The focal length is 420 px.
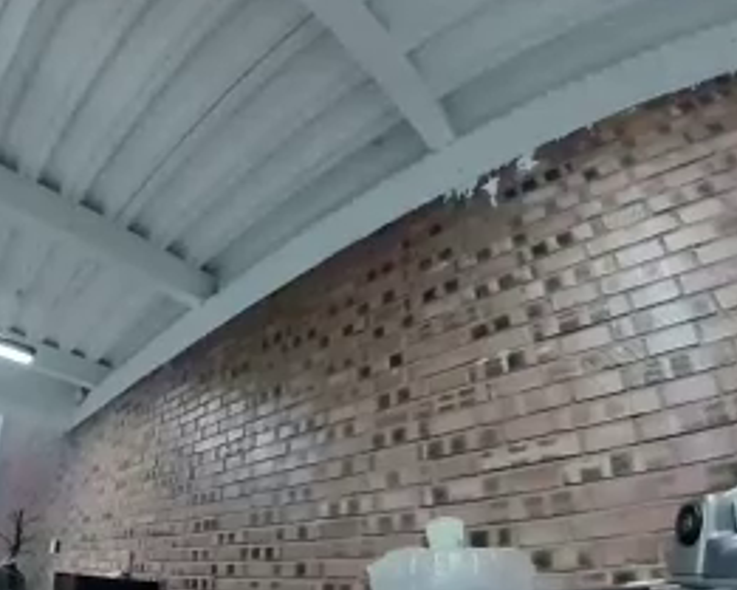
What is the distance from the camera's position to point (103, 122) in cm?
221.8

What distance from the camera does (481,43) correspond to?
7.023ft

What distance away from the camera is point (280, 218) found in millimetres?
2896

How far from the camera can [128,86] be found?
6.895ft

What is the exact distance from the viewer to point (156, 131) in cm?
230.1

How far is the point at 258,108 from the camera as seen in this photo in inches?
91.54

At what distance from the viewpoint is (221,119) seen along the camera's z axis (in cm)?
233.8
